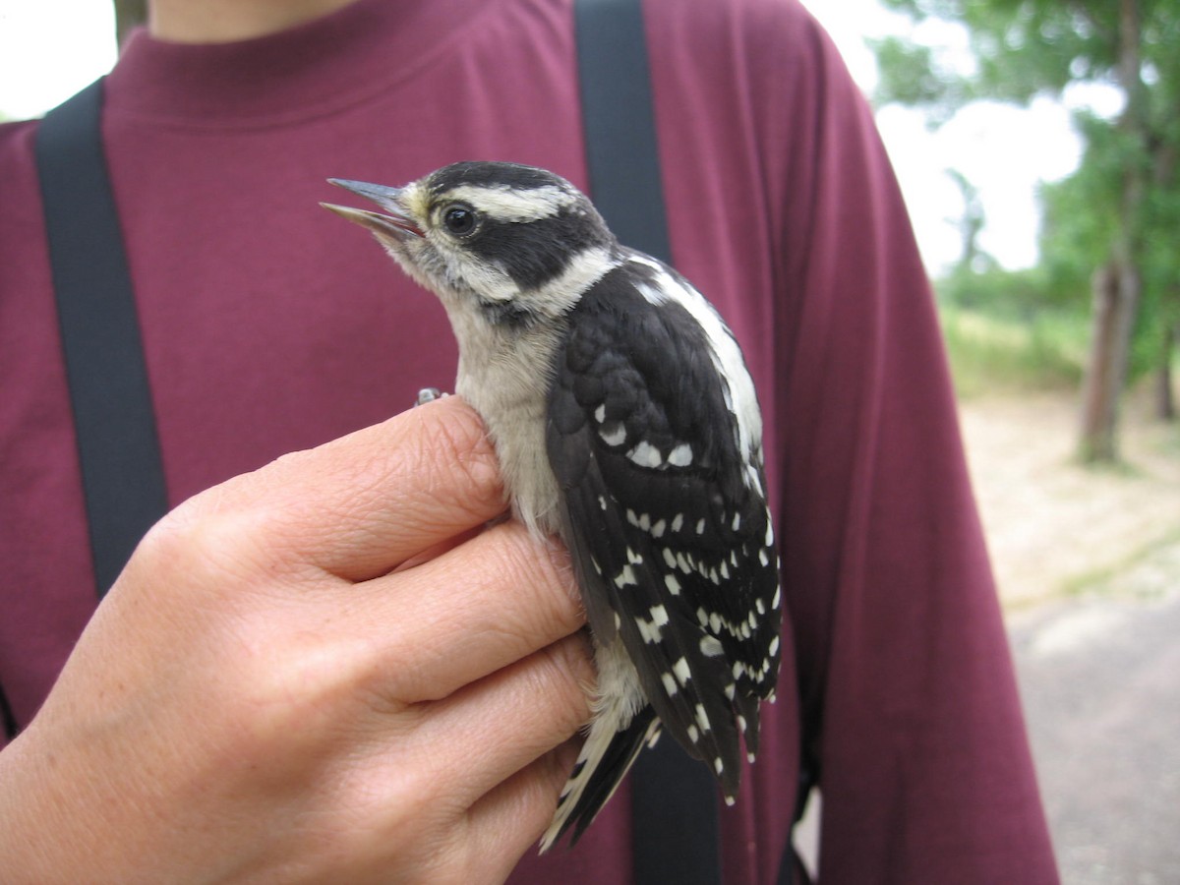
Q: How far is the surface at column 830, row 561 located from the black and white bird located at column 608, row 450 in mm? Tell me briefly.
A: 60mm or so.
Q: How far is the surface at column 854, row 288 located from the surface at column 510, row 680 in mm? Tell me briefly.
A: 94mm or so.
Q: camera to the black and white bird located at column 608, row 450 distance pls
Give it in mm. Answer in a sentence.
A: The camera is 162mm from the black and white bird located at column 608, row 450.
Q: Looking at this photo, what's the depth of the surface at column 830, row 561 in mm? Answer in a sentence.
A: It's roughly 199mm from the lens.
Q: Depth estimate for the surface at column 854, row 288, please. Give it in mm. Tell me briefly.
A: Looks like 196mm.
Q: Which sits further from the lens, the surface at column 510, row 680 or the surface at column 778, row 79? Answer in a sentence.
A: I think the surface at column 778, row 79.
